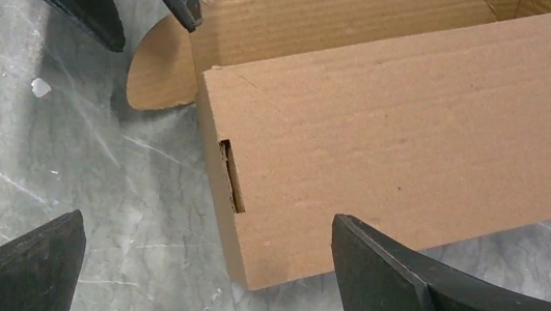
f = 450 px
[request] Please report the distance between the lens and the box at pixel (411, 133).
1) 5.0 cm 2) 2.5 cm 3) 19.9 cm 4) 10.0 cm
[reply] 3) 19.9 cm
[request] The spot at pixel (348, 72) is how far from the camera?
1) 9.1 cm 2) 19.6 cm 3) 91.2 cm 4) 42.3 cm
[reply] 2) 19.6 cm
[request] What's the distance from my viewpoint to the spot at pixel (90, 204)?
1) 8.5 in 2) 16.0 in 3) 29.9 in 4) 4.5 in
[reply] 1) 8.5 in
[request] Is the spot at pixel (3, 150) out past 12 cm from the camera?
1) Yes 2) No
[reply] 1) Yes
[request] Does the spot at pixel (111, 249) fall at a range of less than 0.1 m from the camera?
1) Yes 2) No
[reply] 2) No
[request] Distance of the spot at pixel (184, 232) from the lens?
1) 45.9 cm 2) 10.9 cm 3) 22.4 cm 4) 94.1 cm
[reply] 3) 22.4 cm
